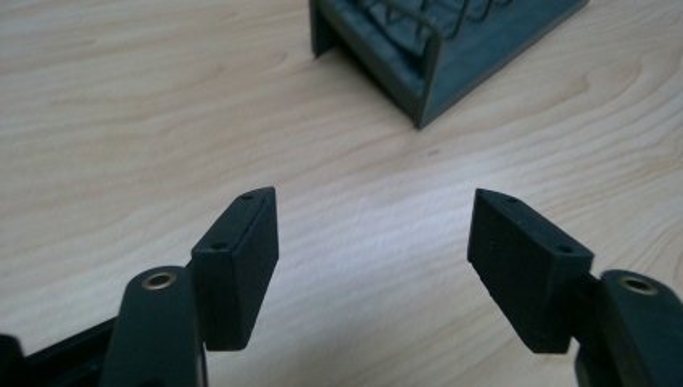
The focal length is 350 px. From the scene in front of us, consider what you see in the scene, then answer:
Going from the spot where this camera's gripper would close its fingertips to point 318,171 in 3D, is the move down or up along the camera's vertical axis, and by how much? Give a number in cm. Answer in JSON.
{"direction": "up", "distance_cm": 1.9}

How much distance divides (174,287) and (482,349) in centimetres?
12.2

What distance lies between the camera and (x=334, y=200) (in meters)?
0.174

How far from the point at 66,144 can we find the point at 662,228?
1.012 feet

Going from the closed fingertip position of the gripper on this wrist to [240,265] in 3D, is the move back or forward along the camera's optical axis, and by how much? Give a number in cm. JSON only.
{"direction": "back", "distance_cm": 4.2}

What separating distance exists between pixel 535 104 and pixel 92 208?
256 mm

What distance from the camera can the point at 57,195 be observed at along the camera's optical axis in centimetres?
16.7

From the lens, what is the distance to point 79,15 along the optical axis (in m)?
0.252

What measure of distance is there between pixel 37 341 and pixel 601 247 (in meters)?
0.243

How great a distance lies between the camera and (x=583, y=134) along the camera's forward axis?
207 mm

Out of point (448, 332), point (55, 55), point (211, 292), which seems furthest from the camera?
point (55, 55)

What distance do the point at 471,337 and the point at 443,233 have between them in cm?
4.8

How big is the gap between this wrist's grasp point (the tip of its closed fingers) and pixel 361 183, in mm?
69

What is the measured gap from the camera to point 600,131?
8.23 inches

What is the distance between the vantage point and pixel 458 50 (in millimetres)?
231

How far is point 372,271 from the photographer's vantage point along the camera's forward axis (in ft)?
0.508

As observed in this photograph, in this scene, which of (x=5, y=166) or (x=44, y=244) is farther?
(x=5, y=166)

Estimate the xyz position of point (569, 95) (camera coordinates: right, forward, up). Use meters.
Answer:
(0.149, 0.227, 0.064)

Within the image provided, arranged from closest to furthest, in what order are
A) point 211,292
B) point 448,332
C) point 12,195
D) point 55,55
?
point 211,292
point 448,332
point 12,195
point 55,55

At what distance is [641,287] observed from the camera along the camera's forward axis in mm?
63

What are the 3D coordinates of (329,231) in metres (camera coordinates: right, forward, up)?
(-0.006, 0.165, -0.018)

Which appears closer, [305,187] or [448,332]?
[448,332]

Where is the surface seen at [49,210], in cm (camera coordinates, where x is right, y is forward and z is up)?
(-13.7, 16.2, -0.8)

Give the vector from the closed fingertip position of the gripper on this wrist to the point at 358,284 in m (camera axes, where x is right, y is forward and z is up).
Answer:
(-0.002, 0.038, -0.032)

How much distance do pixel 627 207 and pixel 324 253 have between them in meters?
0.157

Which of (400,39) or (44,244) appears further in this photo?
(400,39)

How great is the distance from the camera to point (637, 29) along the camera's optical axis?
0.909 feet
